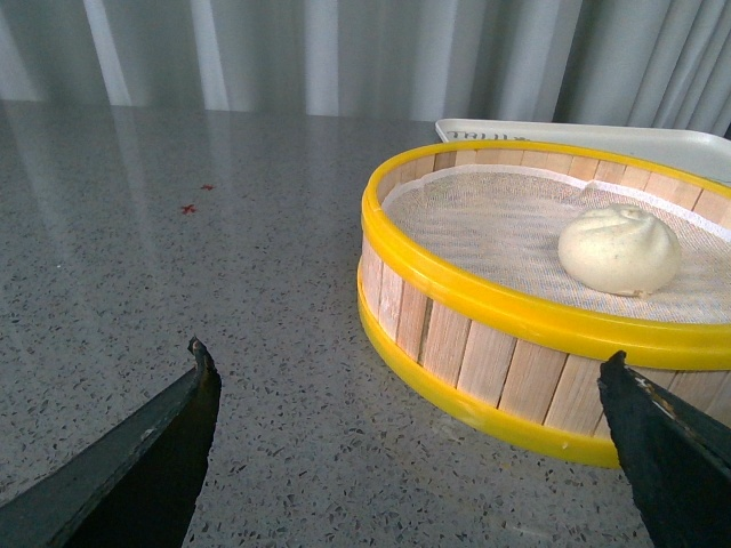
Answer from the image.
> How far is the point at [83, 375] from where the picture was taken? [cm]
20.9
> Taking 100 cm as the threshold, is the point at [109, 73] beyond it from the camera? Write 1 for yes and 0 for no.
0
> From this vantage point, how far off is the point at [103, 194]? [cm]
38.8
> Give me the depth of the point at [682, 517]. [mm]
78
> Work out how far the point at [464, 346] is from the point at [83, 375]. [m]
0.173
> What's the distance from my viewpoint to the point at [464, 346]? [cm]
17.7
